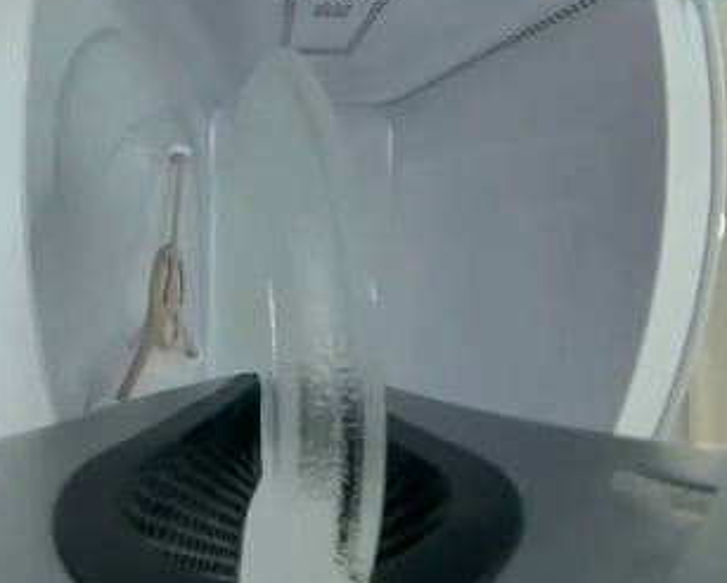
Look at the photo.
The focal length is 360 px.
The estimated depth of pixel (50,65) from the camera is 2.3 inches.
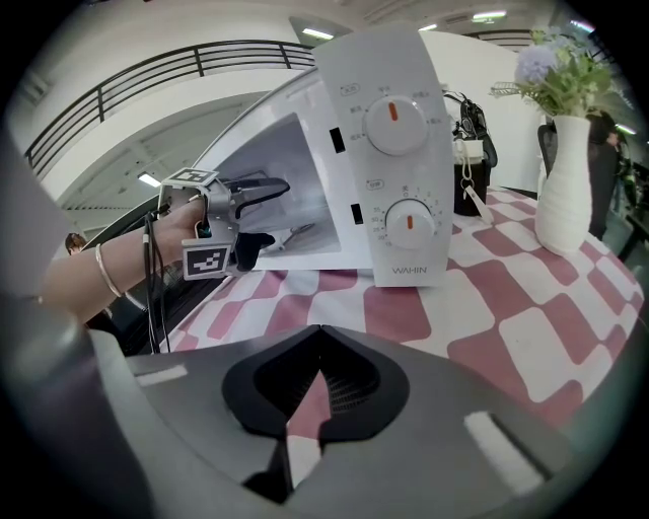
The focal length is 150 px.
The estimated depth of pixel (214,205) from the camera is 5.9 inches.
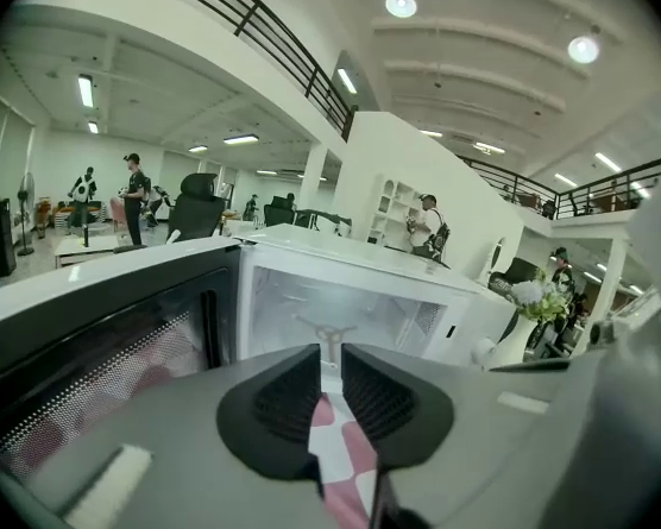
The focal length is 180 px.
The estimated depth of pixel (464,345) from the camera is 9.4 inches.
